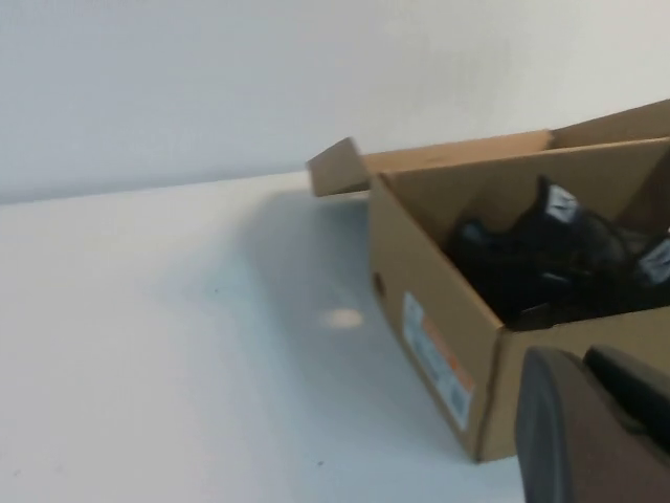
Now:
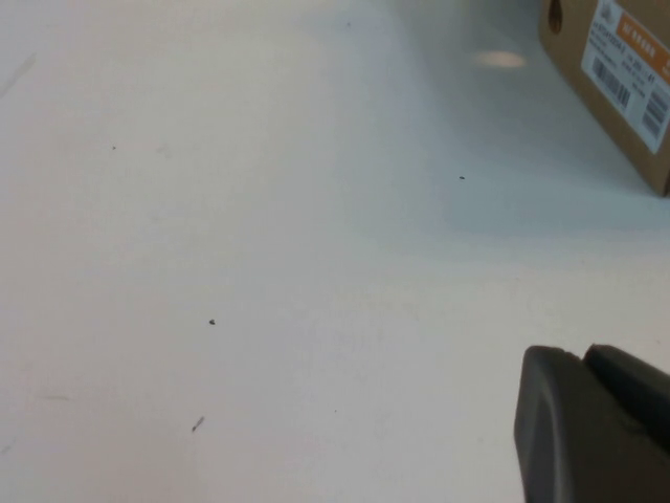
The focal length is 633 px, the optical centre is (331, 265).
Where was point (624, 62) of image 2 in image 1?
[431, 350]
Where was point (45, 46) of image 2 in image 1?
out of view
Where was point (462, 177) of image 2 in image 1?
[319, 467]
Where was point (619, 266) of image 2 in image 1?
out of view
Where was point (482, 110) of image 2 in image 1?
[331, 383]
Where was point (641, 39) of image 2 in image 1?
[438, 339]
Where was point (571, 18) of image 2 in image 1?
[391, 293]
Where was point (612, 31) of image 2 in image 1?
[420, 322]
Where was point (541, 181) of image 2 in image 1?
[382, 462]
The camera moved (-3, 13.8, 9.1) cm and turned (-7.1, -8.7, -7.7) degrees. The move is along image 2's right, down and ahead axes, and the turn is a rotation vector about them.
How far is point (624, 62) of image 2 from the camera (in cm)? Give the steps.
In image 1: (431, 350)
Lens distortion: small
Without the rotation = (431, 350) rotated by (7.1, 8.7, 7.7) degrees = (523, 292)
Parallax in y = 292 - 62 = 230 px
Pixels from centre = 292 - 265 = 27 px
Depth = (focal length * move down - pixels from centre * move ahead) / parallax = (633 * 13.8 - 27 * 9.1) / 230 = (8735.4 - 245.7) / 230 = 8489.7 / 230 = 36.9 cm
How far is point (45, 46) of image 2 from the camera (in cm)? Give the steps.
In image 1: out of view, so can't triangulate
Estimated depth ≈ 47.4 cm
